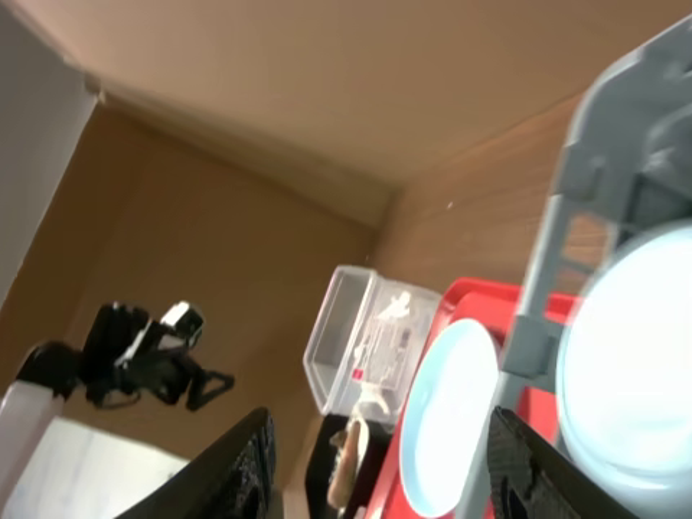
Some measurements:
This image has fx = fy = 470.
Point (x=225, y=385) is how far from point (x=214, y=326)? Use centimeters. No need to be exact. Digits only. 45
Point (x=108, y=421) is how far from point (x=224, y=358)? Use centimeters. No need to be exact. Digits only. 28
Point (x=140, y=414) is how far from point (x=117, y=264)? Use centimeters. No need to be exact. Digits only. 34
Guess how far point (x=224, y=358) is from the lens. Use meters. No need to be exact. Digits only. 1.11
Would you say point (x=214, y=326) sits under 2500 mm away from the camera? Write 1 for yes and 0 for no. 1
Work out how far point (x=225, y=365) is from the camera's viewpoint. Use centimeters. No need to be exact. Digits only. 111
